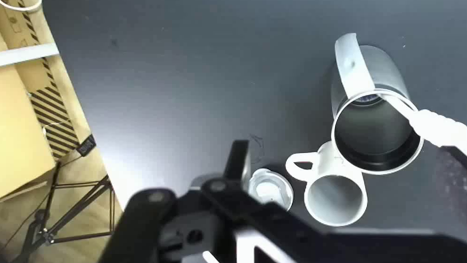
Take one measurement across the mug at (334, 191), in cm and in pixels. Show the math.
Physical span: about 12.5 cm
Edge pixels: (313, 152), (351, 223)
Span in pixels = sqrt((351 - 313)^2 + (223 - 152)^2) = 81 px
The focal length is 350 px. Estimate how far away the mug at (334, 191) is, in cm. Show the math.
Distance = focal length * physical span / span in pixels = 350 * 12.5 / 81 = 54.0 cm
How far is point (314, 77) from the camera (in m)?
0.548
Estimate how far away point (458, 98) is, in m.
0.523
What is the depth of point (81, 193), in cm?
163.3
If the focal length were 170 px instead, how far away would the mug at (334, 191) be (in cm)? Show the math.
Distance = focal length * physical span / span in pixels = 170 * 12.5 / 81 = 26.2 cm
